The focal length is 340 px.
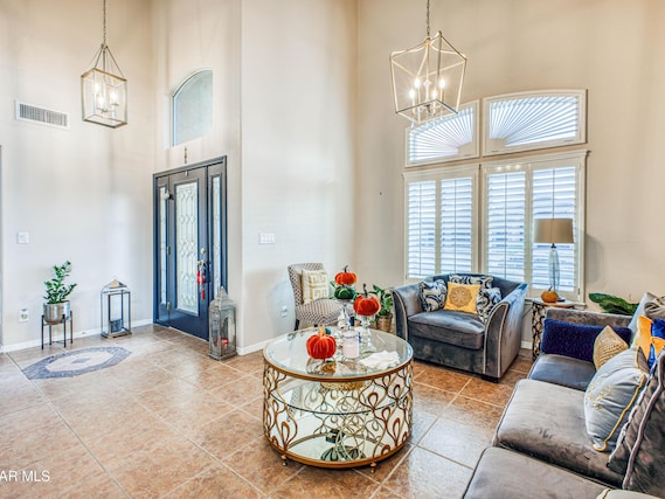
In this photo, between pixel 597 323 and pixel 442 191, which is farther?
pixel 442 191

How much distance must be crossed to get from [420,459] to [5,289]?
4.86 m

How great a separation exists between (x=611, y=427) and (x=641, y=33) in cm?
409

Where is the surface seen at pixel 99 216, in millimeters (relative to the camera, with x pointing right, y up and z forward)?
(-3216, 454, 4873)

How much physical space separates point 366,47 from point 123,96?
3621mm

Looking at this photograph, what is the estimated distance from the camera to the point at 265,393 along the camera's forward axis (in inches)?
89.2

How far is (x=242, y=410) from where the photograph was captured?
276 cm

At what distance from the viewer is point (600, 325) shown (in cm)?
253

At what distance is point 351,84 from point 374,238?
2489mm

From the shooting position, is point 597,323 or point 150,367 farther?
point 150,367

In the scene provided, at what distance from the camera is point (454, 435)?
2.39 m

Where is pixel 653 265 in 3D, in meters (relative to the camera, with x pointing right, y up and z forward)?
(3.26, -0.17, 3.39)

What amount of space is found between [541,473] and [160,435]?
7.71 feet

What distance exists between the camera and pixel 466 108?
14.6 ft

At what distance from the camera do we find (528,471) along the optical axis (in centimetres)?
131

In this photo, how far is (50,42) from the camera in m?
4.40

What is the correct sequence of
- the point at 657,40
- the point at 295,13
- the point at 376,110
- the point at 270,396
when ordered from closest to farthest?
1. the point at 270,396
2. the point at 657,40
3. the point at 295,13
4. the point at 376,110

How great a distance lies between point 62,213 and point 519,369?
18.9 feet

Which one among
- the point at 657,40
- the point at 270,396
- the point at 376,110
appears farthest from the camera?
the point at 376,110

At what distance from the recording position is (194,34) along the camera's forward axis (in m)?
4.58

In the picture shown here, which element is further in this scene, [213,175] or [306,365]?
[213,175]

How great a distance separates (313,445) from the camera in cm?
222

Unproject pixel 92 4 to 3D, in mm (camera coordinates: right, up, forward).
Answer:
(-3211, 3297, 4724)
